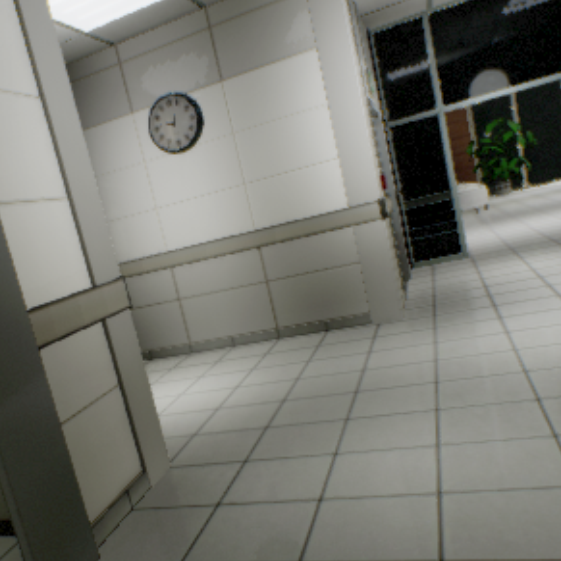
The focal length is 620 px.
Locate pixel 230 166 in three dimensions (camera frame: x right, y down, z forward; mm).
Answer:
(-545, -1110, 6312)

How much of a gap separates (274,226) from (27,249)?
12.4 ft

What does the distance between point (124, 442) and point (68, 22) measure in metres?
3.97

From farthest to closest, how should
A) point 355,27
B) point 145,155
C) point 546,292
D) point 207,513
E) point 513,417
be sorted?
point 355,27 → point 145,155 → point 546,292 → point 513,417 → point 207,513

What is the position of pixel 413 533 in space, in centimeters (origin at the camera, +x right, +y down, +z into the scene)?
(49, 97, 238)

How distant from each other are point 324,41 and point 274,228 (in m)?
1.71

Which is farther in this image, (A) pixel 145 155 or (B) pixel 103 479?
(A) pixel 145 155

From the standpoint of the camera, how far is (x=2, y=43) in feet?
9.14

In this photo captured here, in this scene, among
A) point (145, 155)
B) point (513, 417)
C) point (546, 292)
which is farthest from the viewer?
point (145, 155)

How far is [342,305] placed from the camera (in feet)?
20.7

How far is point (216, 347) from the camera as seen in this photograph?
6.63 meters

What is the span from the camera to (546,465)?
2.75 metres

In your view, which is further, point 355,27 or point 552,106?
point 552,106

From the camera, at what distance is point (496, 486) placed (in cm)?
263

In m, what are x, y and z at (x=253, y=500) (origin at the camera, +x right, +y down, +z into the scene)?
(-0.14, 1.05, 2.87)

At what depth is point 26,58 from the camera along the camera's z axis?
2947 mm

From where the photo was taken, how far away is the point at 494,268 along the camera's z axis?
309 inches

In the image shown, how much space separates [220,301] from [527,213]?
895 centimetres

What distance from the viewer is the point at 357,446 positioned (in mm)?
3302

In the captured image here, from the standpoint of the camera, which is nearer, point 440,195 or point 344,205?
point 344,205

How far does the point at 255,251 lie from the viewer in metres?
6.39

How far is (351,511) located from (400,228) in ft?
20.2

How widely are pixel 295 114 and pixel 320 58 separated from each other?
1.69 feet
